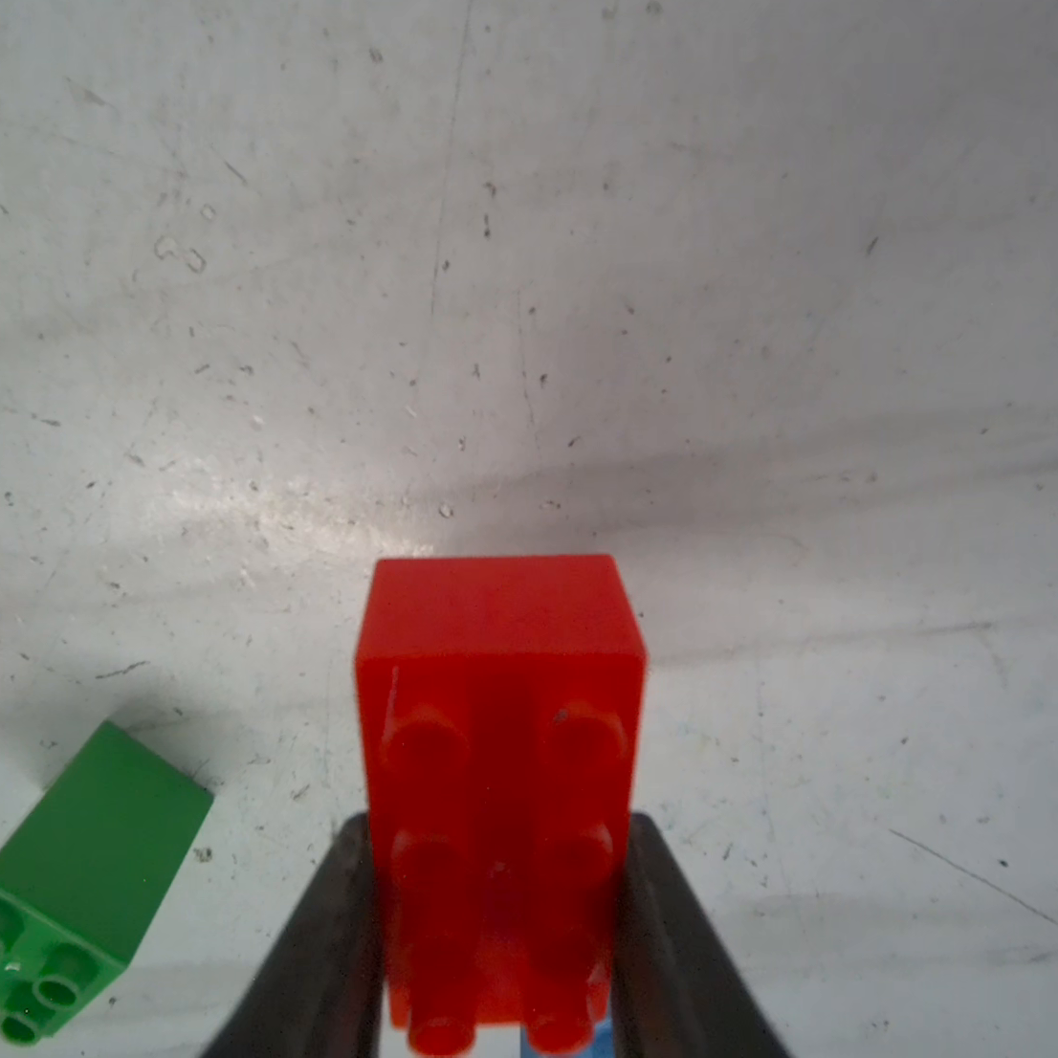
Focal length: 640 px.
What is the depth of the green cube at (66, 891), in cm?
11.8
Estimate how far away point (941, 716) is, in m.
0.141
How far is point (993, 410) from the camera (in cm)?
11.7
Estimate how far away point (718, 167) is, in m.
0.104
